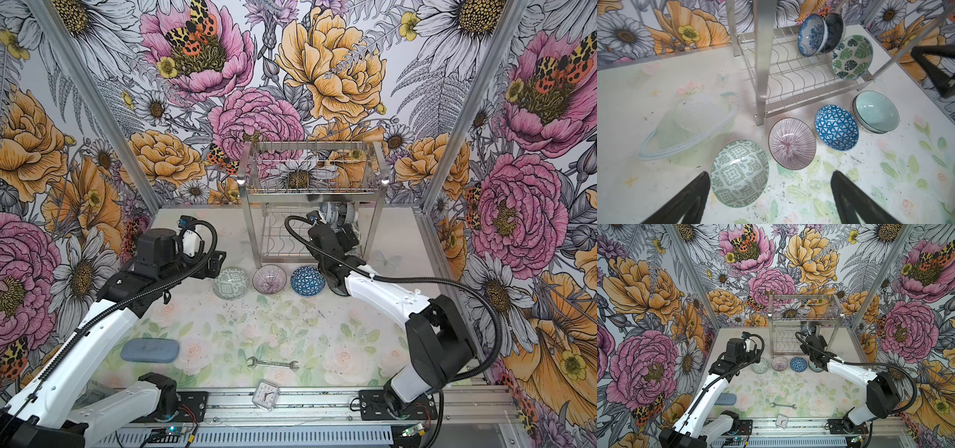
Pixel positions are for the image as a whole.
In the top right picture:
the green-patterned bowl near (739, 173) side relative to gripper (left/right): left
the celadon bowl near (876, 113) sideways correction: 317 mm right
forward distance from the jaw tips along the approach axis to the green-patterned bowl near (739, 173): 142 mm
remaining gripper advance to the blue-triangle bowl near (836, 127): 240 mm
